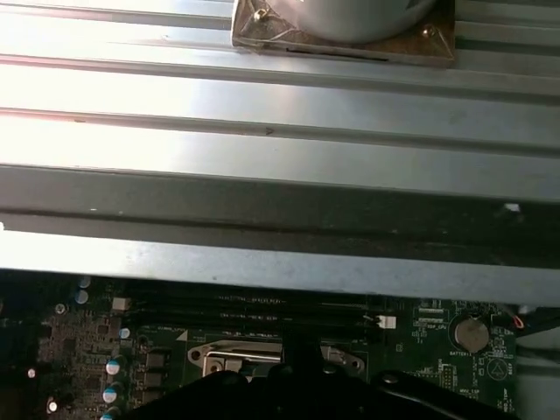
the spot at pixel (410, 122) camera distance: 245 mm
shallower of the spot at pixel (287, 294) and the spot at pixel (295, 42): The spot at pixel (287, 294)
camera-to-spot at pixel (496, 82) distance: 251 mm
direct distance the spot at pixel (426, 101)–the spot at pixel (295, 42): 102 mm
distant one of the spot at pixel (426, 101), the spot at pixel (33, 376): The spot at pixel (426, 101)
